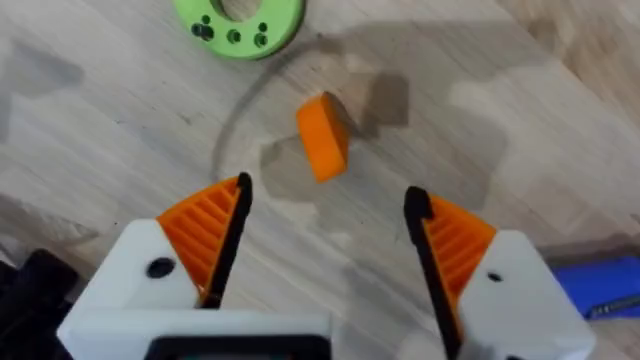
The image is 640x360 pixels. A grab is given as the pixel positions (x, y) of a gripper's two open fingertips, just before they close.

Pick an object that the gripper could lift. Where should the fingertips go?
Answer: [[292, 147], [351, 120]]

